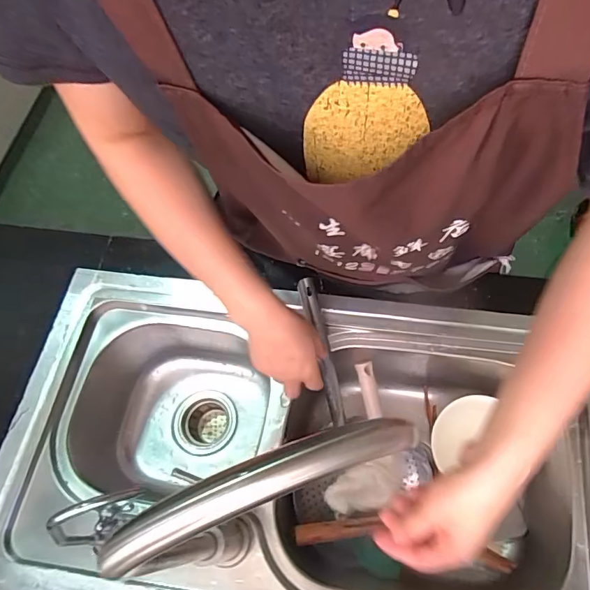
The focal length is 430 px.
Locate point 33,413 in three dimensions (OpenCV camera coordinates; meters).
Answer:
(-0.349, 0.162, 0.610)

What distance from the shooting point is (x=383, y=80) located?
22.9 cm

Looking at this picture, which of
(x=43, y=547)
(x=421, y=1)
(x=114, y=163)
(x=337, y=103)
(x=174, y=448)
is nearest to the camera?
(x=421, y=1)

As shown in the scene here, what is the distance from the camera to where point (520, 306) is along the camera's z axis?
556mm

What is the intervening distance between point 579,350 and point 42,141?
213.2 centimetres

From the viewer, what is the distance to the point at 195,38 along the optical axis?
0.783 feet

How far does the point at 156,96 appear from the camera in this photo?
0.955 ft

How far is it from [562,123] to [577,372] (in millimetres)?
176

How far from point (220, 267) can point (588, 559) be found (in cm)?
53.6

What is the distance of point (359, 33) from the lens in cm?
21.0

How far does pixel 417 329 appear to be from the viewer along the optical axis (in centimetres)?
58.9

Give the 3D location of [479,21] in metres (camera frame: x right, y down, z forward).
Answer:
(0.085, -0.124, 0.196)

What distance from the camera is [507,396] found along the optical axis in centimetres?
32.5

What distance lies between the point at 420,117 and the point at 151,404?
0.669 metres

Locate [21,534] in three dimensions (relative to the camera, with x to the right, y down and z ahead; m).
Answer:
(-0.334, 0.299, 0.551)

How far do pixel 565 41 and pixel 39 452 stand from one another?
686 mm

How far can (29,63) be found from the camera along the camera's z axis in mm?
308

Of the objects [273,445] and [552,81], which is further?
[273,445]

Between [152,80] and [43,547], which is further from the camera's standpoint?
[43,547]

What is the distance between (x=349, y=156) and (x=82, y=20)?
0.166 metres

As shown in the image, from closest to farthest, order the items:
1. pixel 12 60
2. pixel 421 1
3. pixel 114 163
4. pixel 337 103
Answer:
1. pixel 421 1
2. pixel 337 103
3. pixel 12 60
4. pixel 114 163

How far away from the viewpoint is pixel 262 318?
0.463 m

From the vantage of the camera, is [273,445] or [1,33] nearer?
[1,33]
